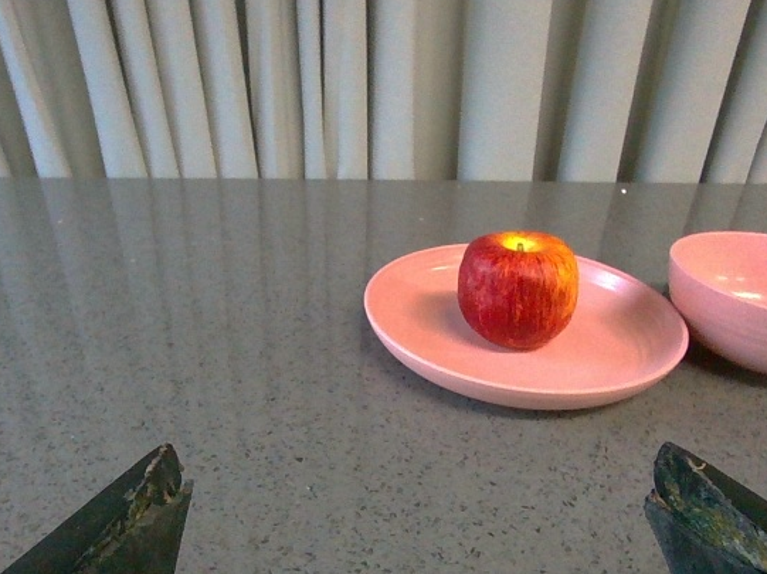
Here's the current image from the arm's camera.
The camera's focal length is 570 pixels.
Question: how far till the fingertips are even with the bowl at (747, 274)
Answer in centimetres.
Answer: About 28.2 cm.

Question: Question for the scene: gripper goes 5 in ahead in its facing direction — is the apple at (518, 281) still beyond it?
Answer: yes

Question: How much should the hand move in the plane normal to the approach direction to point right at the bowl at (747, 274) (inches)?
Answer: The in-plane displacement from the gripper axis to the bowl at (747, 274) amounts to 10.5 in right and 3.6 in down.

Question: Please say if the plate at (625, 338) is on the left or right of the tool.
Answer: Right, that's it.

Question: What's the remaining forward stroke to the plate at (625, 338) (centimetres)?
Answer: The plate at (625, 338) is 23.2 cm ahead.

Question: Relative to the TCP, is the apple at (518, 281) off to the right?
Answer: yes

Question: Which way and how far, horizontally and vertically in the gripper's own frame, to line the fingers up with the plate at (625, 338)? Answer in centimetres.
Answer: Move the gripper 16.4 cm right and 11.4 cm down.

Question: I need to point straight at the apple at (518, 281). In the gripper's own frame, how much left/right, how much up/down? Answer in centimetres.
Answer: Aligning the claw with the apple at (518, 281) in the gripper's frame takes 8.1 cm right and 6.2 cm down.

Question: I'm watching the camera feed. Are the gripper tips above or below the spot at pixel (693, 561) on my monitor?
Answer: In the photo, the gripper tips are above the spot at pixel (693, 561).

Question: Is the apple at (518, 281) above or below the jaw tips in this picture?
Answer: The apple at (518, 281) appears above the jaw tips in the picture.

